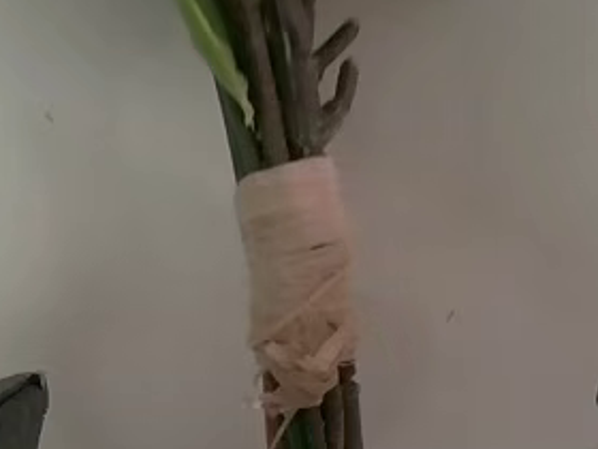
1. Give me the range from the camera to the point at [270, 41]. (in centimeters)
approximately 11.3 cm
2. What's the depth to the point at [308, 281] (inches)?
approximately 4.3 in
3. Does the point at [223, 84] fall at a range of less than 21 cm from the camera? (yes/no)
yes
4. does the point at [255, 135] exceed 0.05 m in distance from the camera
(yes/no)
yes
